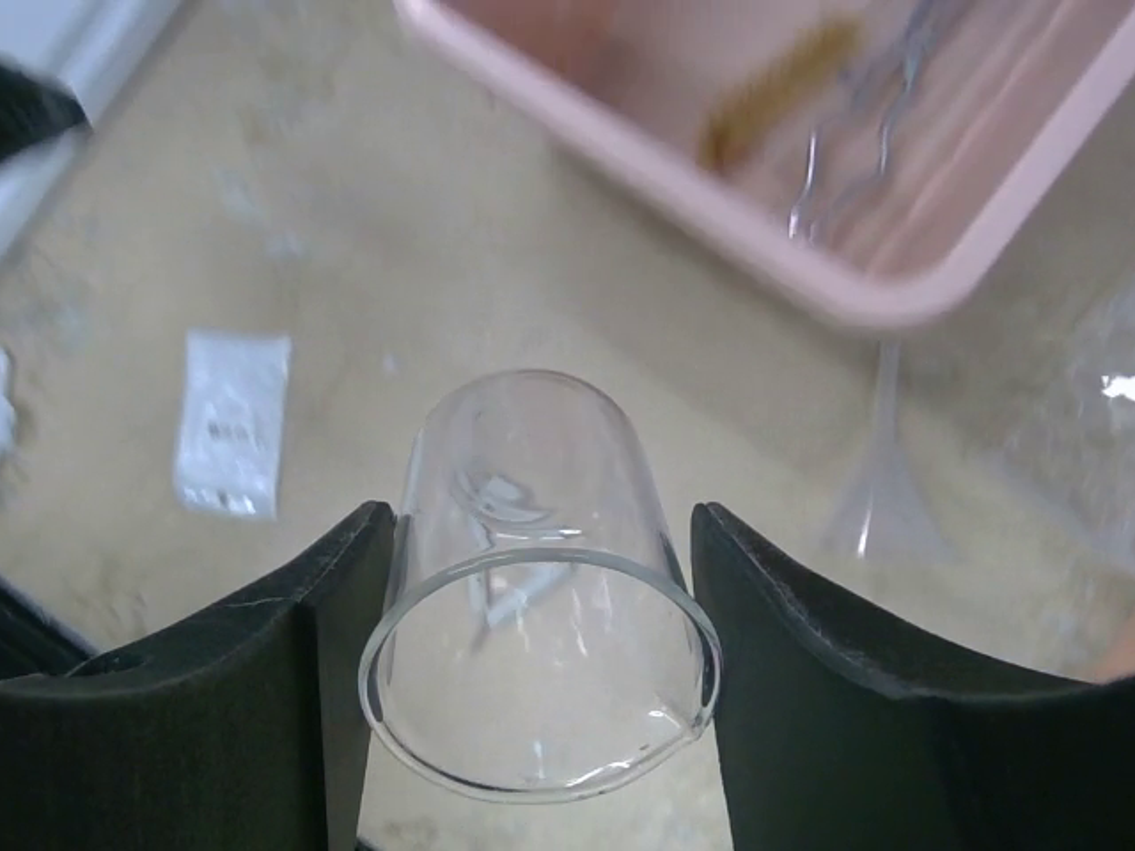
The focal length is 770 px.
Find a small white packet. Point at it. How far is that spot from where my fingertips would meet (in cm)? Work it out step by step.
Where the fingertips would meet: at (545, 517), depth ≈ 15.0 cm
Small white packet: at (227, 452), depth ≈ 41.4 cm
Ahead = object depth - fingertip depth = 41.4 - 15.0 = 26.4 cm
Right of the fingertips ≈ -17.4 cm
Down from the fingertips ≈ -0.7 cm
Distance = √(ahead² + right² + down²) = √(26.4² + (-17.4)² + (-0.7)²) = 31.6 cm
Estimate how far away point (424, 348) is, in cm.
39.8
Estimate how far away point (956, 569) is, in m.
0.36
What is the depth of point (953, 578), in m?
0.36
